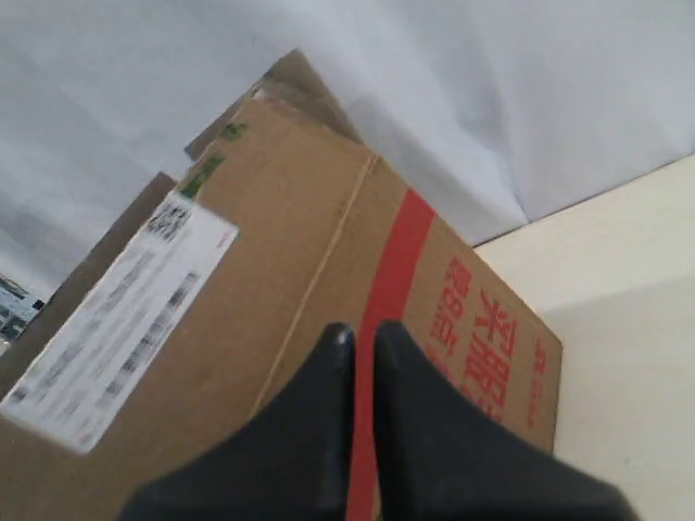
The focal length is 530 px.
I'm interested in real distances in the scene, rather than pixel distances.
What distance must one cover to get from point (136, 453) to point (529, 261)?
34.8 centimetres

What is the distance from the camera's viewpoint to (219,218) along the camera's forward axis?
0.209m

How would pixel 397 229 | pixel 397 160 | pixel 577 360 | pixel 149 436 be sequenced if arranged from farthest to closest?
pixel 397 160 → pixel 577 360 → pixel 397 229 → pixel 149 436

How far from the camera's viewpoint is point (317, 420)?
0.075m

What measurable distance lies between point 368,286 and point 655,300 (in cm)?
20.5

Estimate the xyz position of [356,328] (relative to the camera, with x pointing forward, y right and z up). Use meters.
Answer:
(0.223, 0.004, -0.037)

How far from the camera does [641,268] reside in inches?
13.91

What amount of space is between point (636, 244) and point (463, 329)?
18.3 cm

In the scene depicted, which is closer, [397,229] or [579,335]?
[397,229]

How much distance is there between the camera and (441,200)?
0.472m

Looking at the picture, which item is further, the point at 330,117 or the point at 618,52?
the point at 618,52

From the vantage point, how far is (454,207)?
477 mm

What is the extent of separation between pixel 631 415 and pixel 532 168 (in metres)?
0.210

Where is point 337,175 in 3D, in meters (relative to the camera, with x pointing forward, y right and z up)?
(0.234, -0.004, 0.028)

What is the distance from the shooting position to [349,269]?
226 millimetres

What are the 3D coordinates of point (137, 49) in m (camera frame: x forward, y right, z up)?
(0.455, -0.176, 0.161)

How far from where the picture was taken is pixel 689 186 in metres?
0.373

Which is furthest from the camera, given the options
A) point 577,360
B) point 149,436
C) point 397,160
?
point 397,160

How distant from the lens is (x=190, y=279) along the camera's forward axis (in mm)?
198

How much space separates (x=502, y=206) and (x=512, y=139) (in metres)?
0.069

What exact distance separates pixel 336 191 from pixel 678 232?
25.2cm

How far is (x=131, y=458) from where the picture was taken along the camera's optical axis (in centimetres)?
17.4
